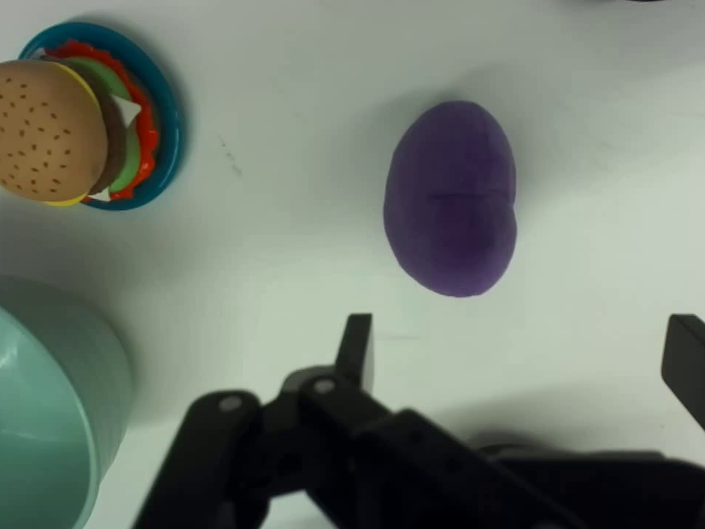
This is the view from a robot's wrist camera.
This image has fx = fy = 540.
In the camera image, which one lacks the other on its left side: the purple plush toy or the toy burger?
the toy burger
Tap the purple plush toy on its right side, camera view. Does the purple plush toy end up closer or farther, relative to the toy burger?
closer
